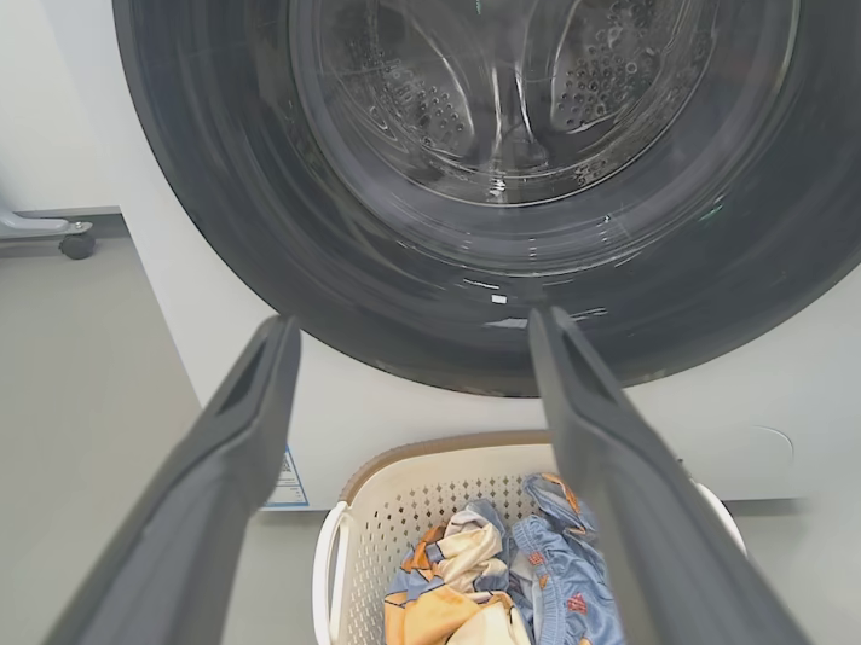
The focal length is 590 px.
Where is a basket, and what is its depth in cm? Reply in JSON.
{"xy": [415, 486], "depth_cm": 51.0}
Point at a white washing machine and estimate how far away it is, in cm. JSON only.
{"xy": [571, 47], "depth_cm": 38.9}
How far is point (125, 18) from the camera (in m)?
0.328
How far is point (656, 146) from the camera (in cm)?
41.2
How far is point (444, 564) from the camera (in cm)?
48.2
